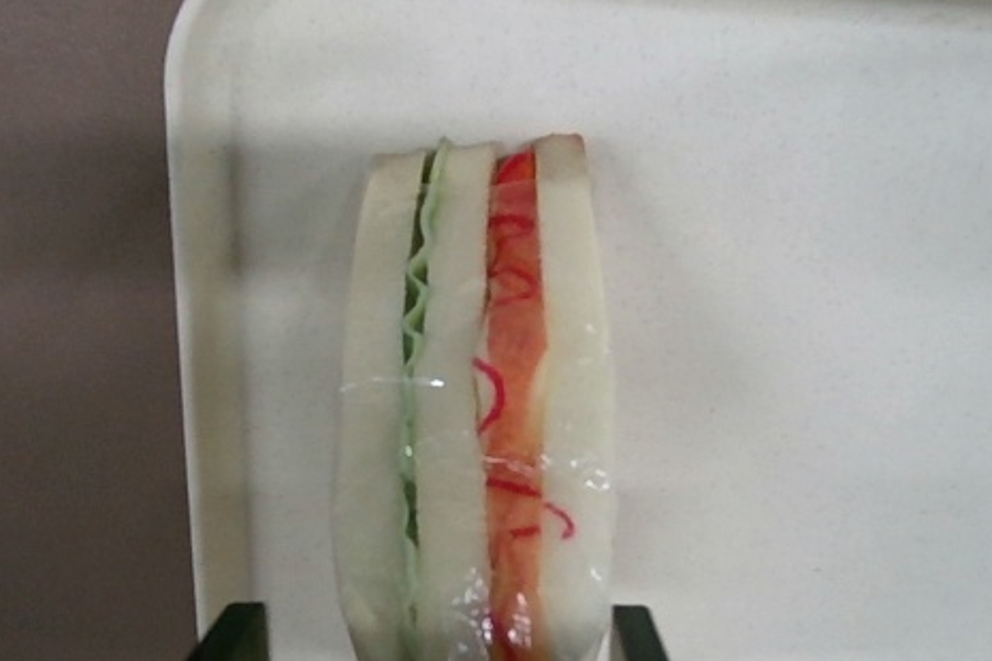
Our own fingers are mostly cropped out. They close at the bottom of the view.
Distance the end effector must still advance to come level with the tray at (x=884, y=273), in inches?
approx. 1.8 inches

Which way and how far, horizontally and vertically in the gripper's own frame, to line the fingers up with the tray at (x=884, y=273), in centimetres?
10.3 centimetres right, then 6.9 centimetres up

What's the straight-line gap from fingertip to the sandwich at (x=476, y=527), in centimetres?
approx. 3.2 centimetres

